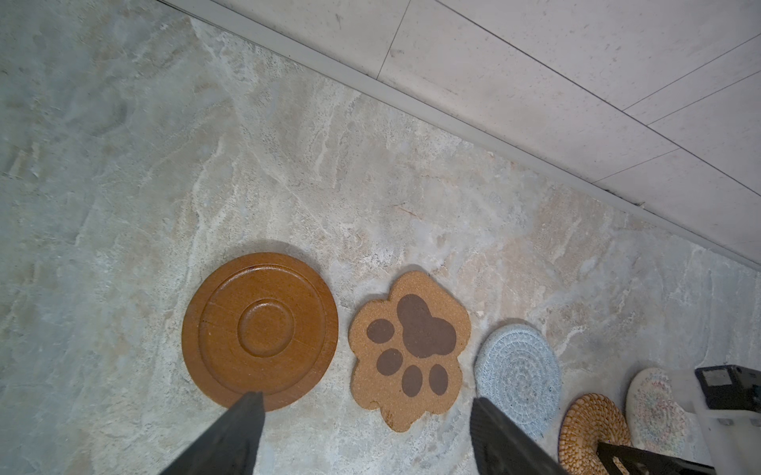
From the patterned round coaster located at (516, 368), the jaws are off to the left as seen in the photo.
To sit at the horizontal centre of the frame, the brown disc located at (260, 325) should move right.
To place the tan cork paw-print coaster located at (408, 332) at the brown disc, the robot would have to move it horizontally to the left in the image.
